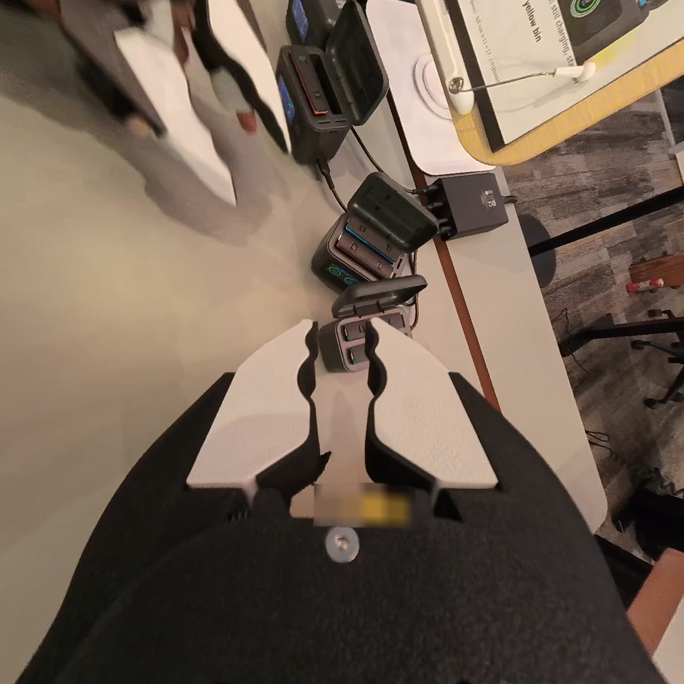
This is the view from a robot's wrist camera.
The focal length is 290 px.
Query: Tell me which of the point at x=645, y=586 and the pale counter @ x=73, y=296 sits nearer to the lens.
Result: the pale counter @ x=73, y=296
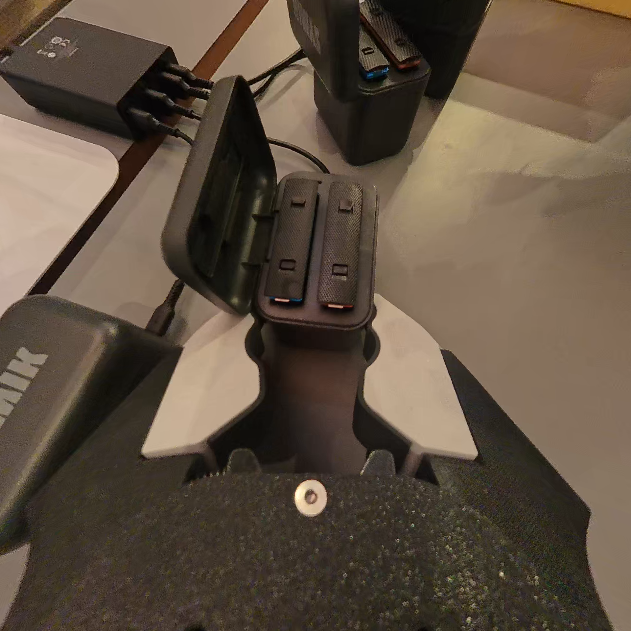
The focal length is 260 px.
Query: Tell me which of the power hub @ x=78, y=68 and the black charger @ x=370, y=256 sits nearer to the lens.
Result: the black charger
